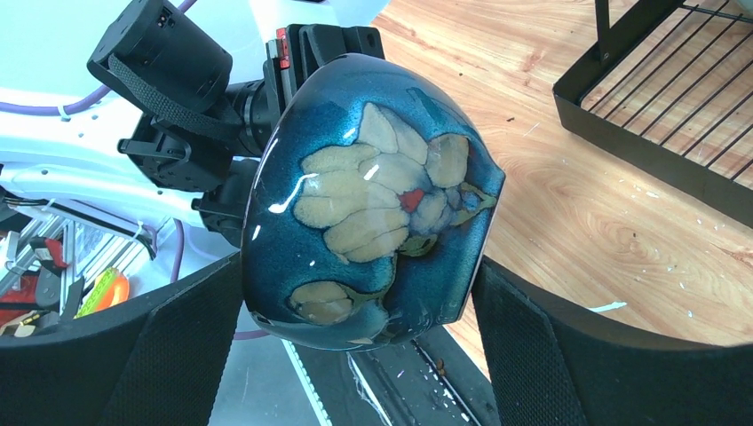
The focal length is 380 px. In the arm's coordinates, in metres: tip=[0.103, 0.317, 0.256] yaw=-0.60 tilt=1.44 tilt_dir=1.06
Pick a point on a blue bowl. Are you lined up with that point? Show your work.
Blue bowl: at (380, 179)
Spot straight below the gripper: (514, 360)
Error right in the image ≈ 0.031 m, ignoring height (the point only appears left of the landing spot because of the viewpoint)
Error up in the image ≈ 0.006 m
Image right, in the arm's axes = (cos(yaw), sin(yaw)) = (cos(-0.60), sin(-0.60)) = (0.825, -0.565)
Image up, in the arm's axes = (-sin(yaw), cos(yaw)) = (0.565, 0.825)
Move = error right × image right + error up × image up = 0.031 × (0.825, -0.565) + 0.006 × (0.565, 0.825) = (0.029, -0.013) m
New position = tip + move = (0.103, 0.317) + (0.029, -0.013) = (0.132, 0.304) m
Length of the move = √(0.029² + (-0.013)²) = 0.032 m
Lined up (within 0.02 m)? 0.032 ≥ 0.02, so no
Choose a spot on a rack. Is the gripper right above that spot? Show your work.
Rack: at (654, 92)
Spot straight below the gripper: (514, 360)
Error right in the image ≈ 0.172 m
Error up in the image ≈ 0.221 m
Image right, in the arm's axes = (cos(yaw), sin(yaw)) = (cos(-0.60), sin(-0.60)) = (0.825, -0.565)
Image up, in the arm's axes = (-sin(yaw), cos(yaw)) = (0.565, 0.825)
Move = error right × image right + error up × image up = 0.172 × (0.825, -0.565) + 0.221 × (0.565, 0.825) = (0.267, 0.085) m
New position = tip + move = (0.103, 0.317) + (0.267, 0.085) = (0.370, 0.402) m
Length of the move = √(0.267² + 0.085²) = 0.280 m
Lined up (within 0.02 m)? 0.280 ≥ 0.02, so no
